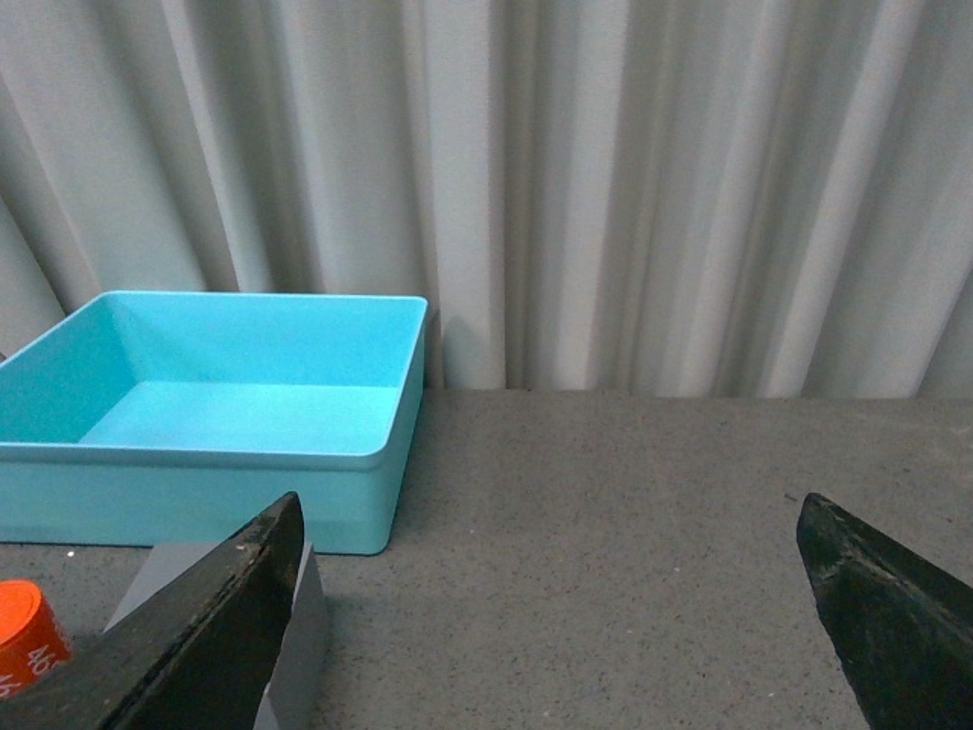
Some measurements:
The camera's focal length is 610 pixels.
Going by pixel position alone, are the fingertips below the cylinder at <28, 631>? no
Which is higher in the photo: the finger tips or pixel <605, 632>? the finger tips
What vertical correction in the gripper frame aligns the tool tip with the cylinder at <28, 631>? down by 185 mm
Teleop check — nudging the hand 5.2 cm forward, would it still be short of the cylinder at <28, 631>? yes
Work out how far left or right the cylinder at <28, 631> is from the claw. left by 232 mm
